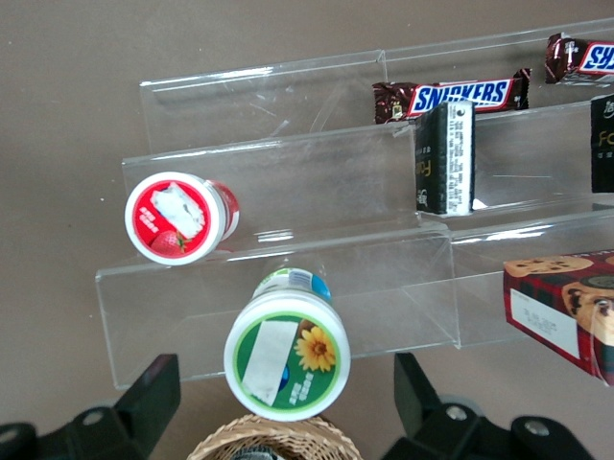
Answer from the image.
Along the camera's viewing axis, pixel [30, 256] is 381 mm out.
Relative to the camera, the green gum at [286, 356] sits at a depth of 154 mm.
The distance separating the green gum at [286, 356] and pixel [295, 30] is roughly 332 mm.
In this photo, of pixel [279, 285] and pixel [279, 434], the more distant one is pixel [279, 434].
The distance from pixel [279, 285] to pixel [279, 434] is 217 mm.
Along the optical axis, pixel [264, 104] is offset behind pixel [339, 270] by 134 mm.
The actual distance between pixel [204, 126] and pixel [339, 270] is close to 226 mm.
